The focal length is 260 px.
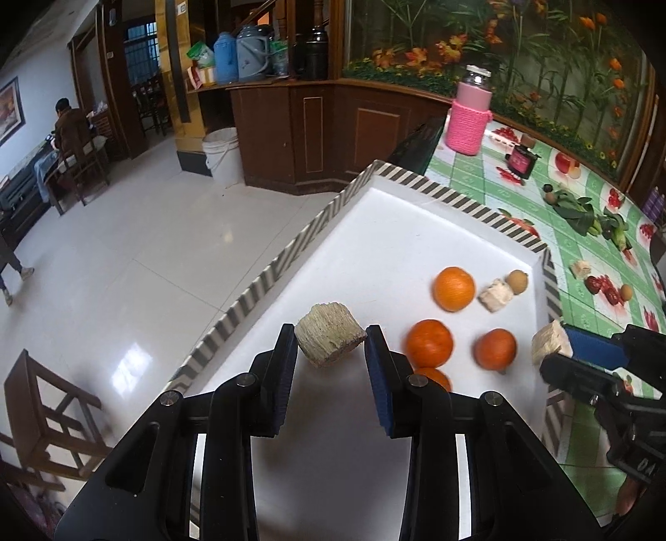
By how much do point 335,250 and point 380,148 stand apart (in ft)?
4.310

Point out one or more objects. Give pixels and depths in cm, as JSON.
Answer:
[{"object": "white tray", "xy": [386, 232], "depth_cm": 23.9}, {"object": "pink knit-sleeved bottle", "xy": [468, 121], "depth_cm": 37.1}]

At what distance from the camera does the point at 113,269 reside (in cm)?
116.6

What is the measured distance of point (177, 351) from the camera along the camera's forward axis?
900 mm

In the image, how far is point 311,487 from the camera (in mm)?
106

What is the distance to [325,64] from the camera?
3.340 feet

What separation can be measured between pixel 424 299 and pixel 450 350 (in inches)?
2.25

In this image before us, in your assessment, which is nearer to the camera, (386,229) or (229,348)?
(229,348)

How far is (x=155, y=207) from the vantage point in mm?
1553

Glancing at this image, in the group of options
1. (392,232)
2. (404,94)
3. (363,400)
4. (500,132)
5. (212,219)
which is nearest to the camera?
(363,400)

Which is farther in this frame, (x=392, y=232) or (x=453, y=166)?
(x=453, y=166)

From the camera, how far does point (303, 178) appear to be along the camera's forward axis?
152.9 cm

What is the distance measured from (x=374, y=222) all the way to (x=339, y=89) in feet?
4.183

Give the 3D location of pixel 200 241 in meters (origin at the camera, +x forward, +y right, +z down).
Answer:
(1.311, -0.734, -0.171)

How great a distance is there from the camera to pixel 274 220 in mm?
1425

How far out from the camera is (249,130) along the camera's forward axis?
1.332 meters

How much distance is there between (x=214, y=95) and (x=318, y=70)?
2.865 ft

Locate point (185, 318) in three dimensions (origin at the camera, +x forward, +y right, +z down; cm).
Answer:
(100.3, -64.3, 20.8)
